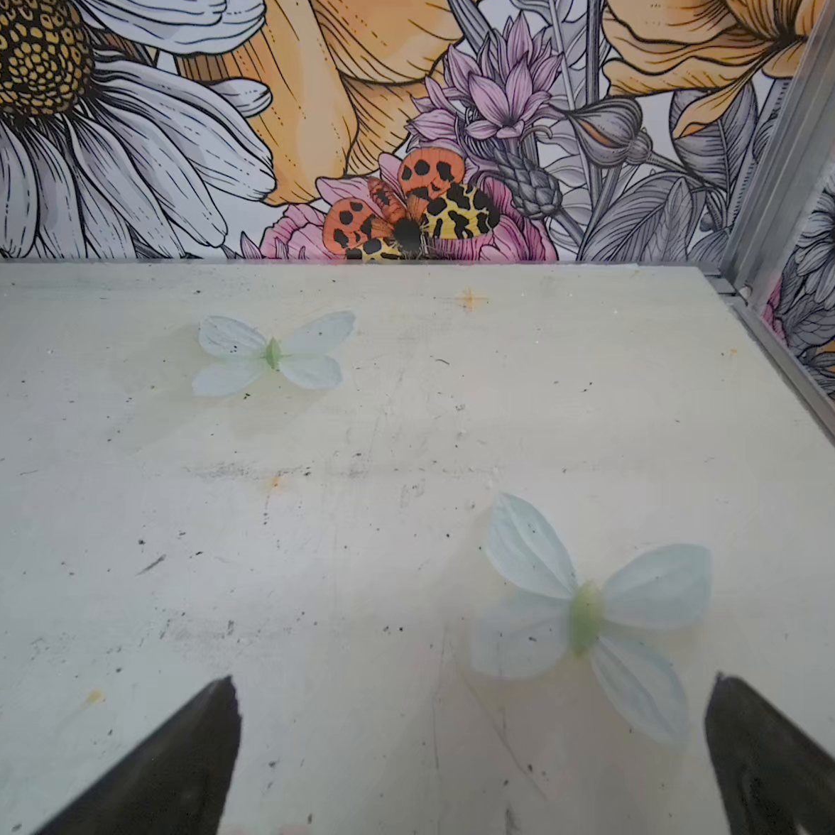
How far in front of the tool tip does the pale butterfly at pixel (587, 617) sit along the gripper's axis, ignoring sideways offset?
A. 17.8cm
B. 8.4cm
B
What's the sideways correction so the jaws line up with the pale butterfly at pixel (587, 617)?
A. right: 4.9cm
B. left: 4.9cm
A
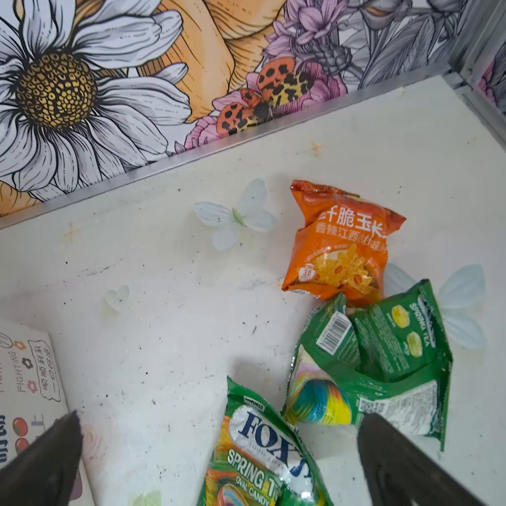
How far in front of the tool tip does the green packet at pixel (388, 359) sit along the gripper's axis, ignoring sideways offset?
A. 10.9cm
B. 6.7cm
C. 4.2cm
A
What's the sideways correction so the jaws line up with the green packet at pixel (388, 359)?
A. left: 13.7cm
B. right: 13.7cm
B
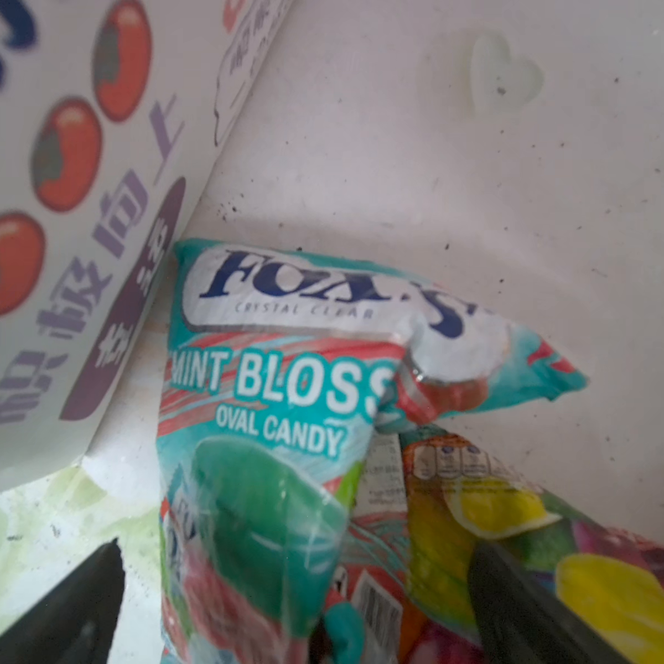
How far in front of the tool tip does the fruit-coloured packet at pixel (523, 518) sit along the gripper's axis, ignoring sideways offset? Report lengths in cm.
1.2cm
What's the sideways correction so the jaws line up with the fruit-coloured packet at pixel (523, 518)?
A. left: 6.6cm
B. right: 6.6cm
B
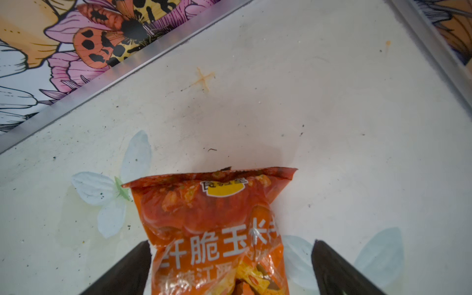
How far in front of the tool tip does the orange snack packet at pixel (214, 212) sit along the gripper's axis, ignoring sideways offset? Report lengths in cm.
1.5cm
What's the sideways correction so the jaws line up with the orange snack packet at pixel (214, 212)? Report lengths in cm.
Left: 0.9cm
